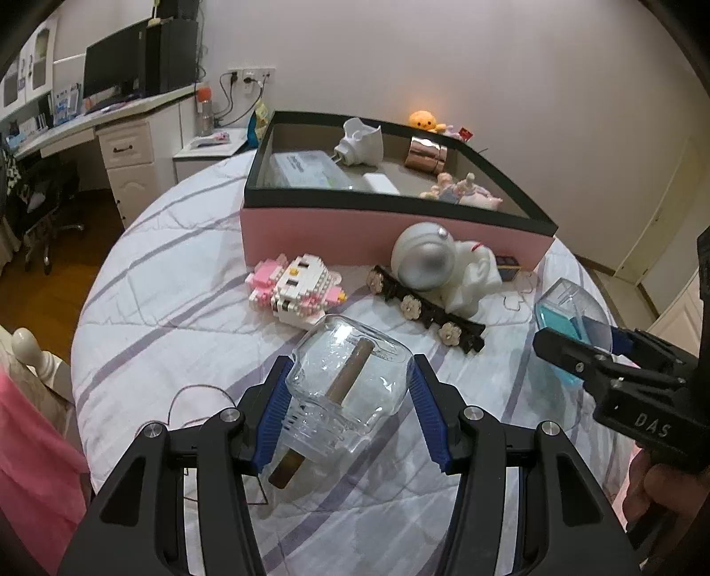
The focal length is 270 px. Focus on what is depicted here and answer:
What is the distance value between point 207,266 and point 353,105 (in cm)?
131.0

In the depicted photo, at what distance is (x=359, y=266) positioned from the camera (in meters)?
0.197

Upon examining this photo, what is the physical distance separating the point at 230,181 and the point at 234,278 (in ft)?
0.476

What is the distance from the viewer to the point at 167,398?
0.106 meters

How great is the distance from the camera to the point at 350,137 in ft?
0.966

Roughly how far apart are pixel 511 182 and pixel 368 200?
0.217 metres

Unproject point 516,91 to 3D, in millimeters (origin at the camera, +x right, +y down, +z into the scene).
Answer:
(915, -1089, 966)

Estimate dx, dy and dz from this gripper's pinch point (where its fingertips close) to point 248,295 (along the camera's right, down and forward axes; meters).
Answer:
(-0.060, -0.032, 0.030)

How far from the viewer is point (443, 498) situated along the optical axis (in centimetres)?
9.6

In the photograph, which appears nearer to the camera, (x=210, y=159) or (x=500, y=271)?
(x=500, y=271)

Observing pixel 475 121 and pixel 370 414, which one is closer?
pixel 370 414

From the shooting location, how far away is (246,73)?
0.937 meters

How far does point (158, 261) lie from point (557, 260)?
0.411 m

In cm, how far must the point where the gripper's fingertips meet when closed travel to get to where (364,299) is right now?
5.5

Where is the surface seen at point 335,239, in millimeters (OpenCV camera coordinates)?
(-8, -34, 177)

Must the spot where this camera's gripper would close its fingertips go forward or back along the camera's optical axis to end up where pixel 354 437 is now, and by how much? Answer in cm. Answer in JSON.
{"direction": "back", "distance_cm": 1.8}

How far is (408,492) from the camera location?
0.321 ft

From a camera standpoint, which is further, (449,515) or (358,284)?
(358,284)

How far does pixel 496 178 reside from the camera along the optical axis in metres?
0.283

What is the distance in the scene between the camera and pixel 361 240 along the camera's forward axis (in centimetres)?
18.1

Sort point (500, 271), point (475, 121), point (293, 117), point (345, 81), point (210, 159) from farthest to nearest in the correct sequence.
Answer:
1. point (475, 121)
2. point (345, 81)
3. point (210, 159)
4. point (293, 117)
5. point (500, 271)

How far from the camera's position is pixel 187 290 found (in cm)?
15.2

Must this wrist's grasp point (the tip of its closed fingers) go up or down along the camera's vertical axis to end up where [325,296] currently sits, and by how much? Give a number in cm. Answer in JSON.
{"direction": "up", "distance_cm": 3.2}

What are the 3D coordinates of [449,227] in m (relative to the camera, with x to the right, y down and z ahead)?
(0.073, -0.046, 0.183)

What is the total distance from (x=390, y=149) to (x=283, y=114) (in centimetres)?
15.5

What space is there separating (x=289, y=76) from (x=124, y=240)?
1.281 m

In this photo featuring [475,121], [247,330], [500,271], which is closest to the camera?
[247,330]
